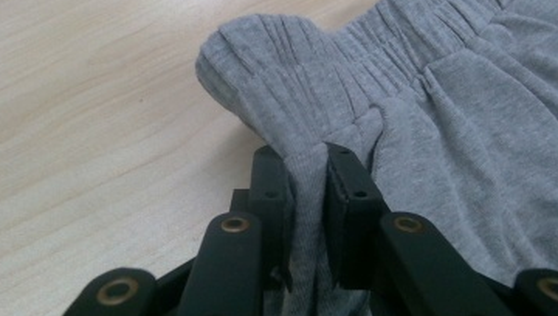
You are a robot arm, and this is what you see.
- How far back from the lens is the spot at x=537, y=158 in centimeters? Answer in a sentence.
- The image puts the spot at x=537, y=158 at a depth of 16 centimetres.
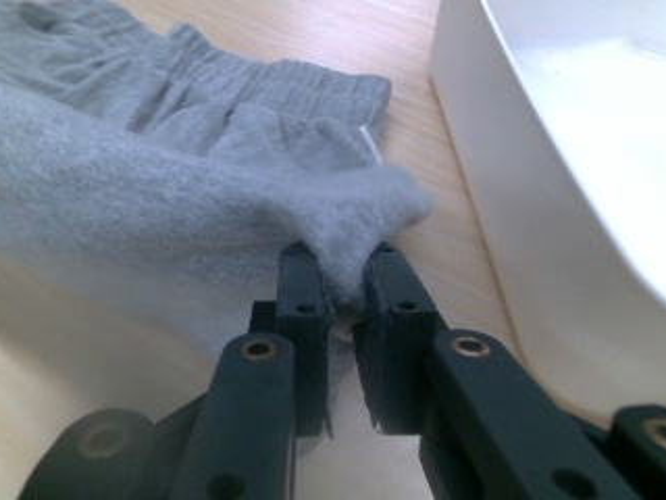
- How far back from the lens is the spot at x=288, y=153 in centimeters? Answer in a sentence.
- The image puts the spot at x=288, y=153 at a depth of 25 centimetres.
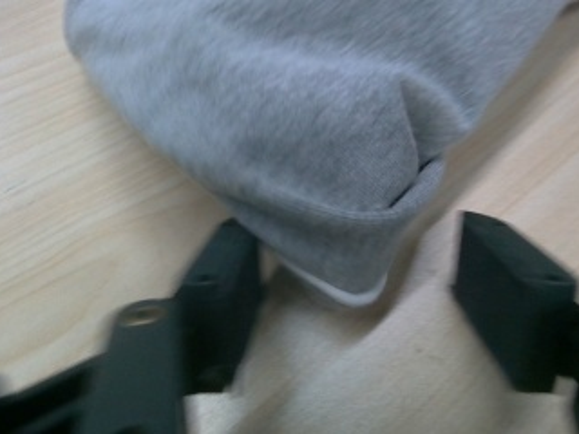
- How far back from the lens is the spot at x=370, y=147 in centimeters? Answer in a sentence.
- The image puts the spot at x=370, y=147 at a depth of 8 centimetres.
